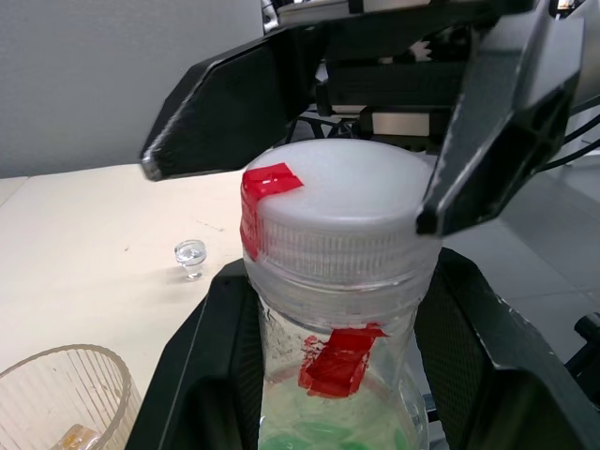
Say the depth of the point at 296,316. I'd say 6.3 cm.
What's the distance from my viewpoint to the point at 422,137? Estimated at 10.5 cm.
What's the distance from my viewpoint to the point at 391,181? About 6.4 cm.
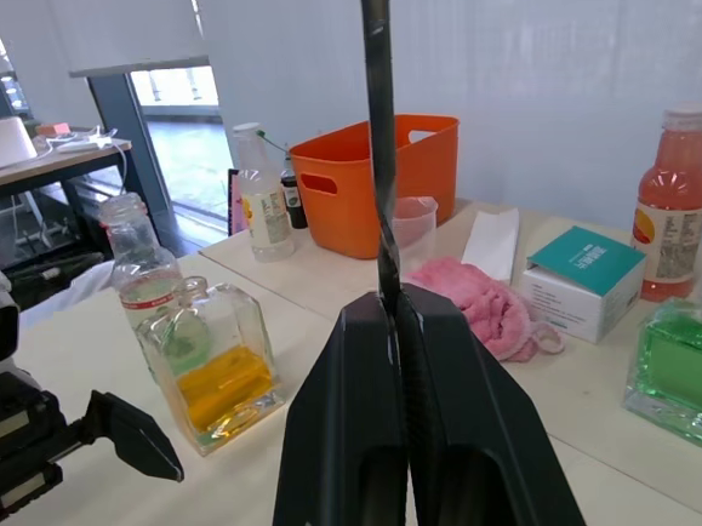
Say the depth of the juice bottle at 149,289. I'd say 44.0 cm.
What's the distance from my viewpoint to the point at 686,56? Estimated at 63.1 cm.
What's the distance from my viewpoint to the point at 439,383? About 6.5 cm.
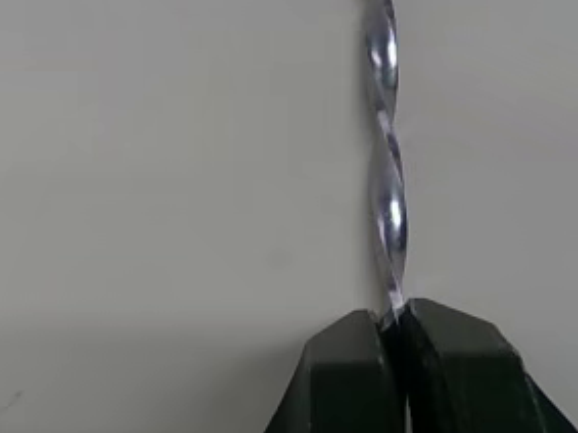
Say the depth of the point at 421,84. I'd say 11.2 cm.
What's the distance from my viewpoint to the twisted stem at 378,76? Estimated at 11.2 cm.
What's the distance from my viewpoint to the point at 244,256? About 10.8 cm.
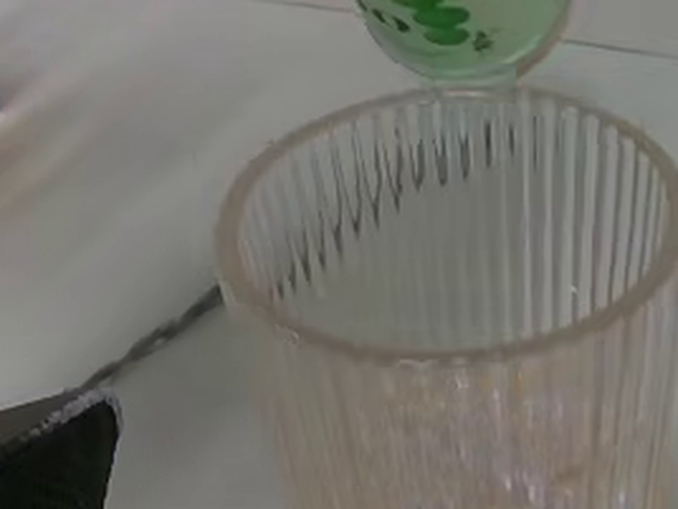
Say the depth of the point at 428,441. I'd say 12.8 cm.
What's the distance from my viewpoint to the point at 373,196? Estimated at 17.4 cm.
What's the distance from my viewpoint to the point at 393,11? About 23.2 cm.
